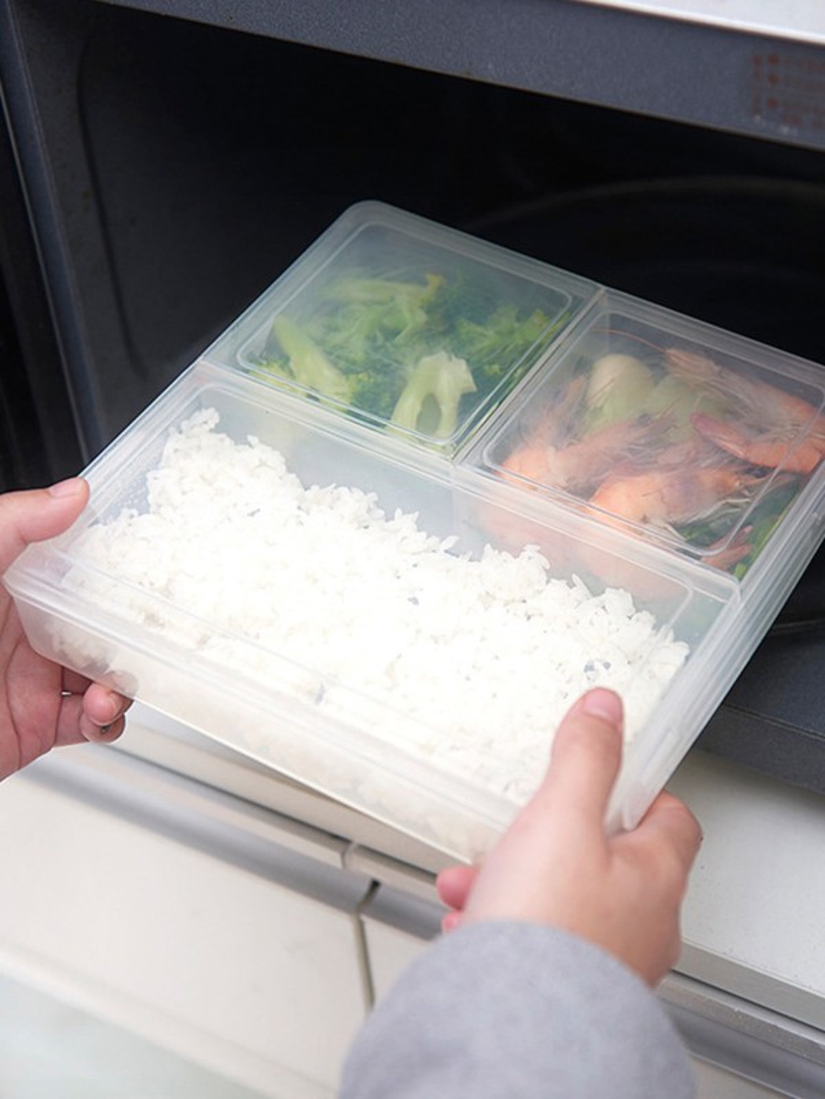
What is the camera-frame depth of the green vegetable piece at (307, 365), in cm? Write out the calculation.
Edges: (275, 320), (349, 402)
Real span across the view ≈ 5.4 cm
Span in pixels = sqrt((349 - 275)^2 + (402 - 320)^2) = 110 px
Focal length ≈ 1290 px
Distance = focal length * real span / span in pixels = 1290 * 5.4 / 110 = 63.3 cm
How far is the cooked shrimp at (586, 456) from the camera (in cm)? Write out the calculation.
Edges: (500, 466), (648, 441)
Real span across the view ≈ 6.9 cm
Span in pixels = sqrt((648 - 500)^2 + (466 - 441)^2) = 150 px
Distance = focal length * real span / span in pixels = 1290 * 6.9 / 150 = 59.3 cm
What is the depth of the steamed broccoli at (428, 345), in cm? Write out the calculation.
Edges: (249, 361), (568, 301)
Real span across the view ≈ 16.0 cm
Span in pixels = sqrt((568 - 249)^2 + (361 - 301)^2) = 325 px
Distance = focal length * real span / span in pixels = 1290 * 16.0 / 325 = 63.5 cm
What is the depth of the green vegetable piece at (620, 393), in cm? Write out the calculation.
Edges: (620, 353), (620, 423)
Real span across the view ≈ 3.3 cm
Span in pixels = 423 - 353 = 70 px
Distance = focal length * real span / span in pixels = 1290 * 3.3 / 70 = 60.8 cm
